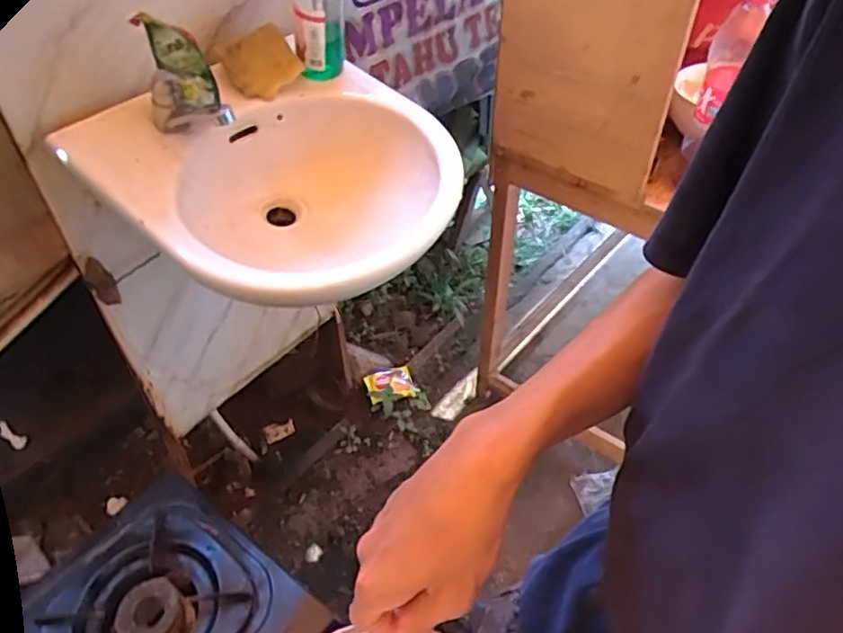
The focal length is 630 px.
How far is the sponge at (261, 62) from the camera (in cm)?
88.7
